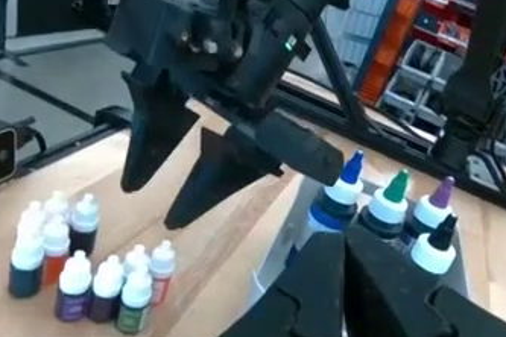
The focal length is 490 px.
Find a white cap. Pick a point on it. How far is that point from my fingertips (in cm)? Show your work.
Where the fingertips would meet: pixel (339, 241), depth: about 10.9 cm
White cap: pixel (423, 248), depth: about 33.2 cm
Ahead = object depth - fingertip depth = 33.2 - 10.9 = 22.3 cm
Right of the fingertips: about 7.8 cm
Down from the fingertips: about 4.3 cm
Total distance = sqrt(ahead^2 + right^2 + down^2) = sqrt(22.3^2 + 7.8^2 + 4.3^2) = 24.0 cm
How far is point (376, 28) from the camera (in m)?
2.58
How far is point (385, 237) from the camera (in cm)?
37.9
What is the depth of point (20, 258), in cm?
29.5
